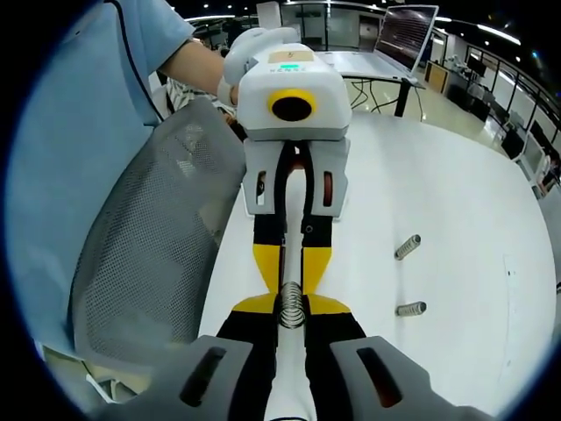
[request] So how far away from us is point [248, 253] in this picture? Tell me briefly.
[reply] Depth: 0.256 m.
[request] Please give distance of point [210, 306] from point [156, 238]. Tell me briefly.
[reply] About 0.122 m.
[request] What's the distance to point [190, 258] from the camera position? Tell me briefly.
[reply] About 0.257 m from the camera.
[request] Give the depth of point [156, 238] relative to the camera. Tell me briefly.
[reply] It's 0.212 m away.
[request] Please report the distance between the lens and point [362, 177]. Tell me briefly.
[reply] I'd estimate 0.314 m.
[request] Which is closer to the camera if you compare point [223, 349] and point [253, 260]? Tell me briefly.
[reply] It's point [223, 349].
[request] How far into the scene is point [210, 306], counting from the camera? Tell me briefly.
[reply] Depth: 0.217 m.
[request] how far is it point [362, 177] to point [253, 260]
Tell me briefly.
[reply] Looks like 0.234 m.
